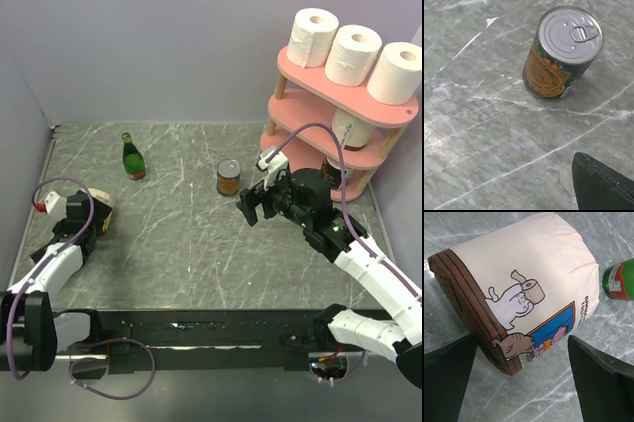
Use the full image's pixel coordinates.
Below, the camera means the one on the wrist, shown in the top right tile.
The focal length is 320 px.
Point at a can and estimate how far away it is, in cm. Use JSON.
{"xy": [562, 50], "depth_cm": 34.3}
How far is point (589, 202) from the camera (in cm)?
12.3
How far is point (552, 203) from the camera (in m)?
0.395
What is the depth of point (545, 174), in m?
0.406
